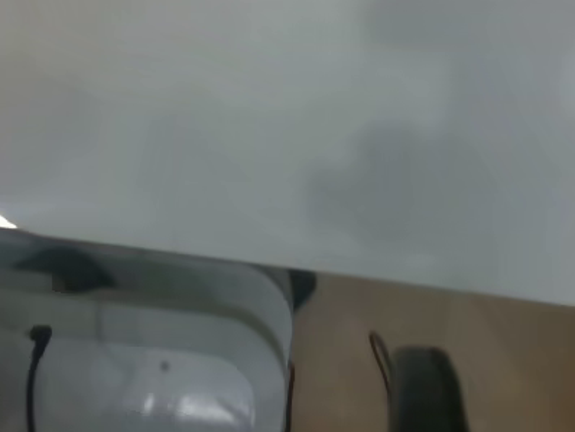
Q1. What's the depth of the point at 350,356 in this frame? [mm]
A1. 1181

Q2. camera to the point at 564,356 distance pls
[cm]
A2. 118.3

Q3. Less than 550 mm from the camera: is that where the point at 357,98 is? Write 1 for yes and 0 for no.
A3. 1

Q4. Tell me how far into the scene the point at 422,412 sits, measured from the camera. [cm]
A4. 10.5

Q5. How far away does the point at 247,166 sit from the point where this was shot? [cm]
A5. 40.6

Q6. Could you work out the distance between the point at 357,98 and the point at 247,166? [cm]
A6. 5.9

